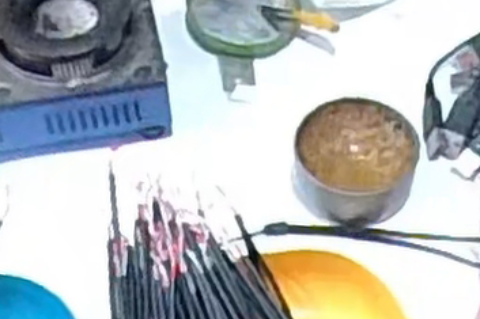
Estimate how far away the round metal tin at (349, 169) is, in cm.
50.0
